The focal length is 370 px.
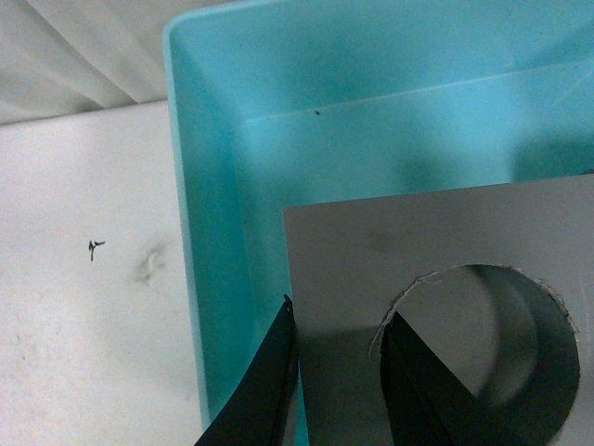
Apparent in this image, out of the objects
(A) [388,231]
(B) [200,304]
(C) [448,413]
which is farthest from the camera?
(B) [200,304]

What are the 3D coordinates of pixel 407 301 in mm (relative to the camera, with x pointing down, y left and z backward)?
(20, -30, -99)

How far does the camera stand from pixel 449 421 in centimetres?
6.3

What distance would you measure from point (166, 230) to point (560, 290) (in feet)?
0.78

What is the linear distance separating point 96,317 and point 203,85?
174 mm

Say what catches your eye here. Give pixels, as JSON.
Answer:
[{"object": "blue box", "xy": [213, 185]}]

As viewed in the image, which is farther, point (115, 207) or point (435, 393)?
point (115, 207)

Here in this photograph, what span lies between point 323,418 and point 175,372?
0.19 m

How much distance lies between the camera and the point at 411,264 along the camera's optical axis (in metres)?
0.09

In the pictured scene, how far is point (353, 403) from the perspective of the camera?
0.09 m

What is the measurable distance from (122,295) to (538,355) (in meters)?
0.25

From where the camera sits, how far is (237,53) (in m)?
0.20

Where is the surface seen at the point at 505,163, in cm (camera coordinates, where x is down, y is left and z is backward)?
(-4.6, -14.8, -26.1)

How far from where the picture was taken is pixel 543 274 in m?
0.09

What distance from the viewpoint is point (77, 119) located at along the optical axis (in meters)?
0.29

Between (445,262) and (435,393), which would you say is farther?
(445,262)

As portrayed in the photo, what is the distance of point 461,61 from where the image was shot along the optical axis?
0.821ft

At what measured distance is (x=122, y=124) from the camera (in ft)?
0.94
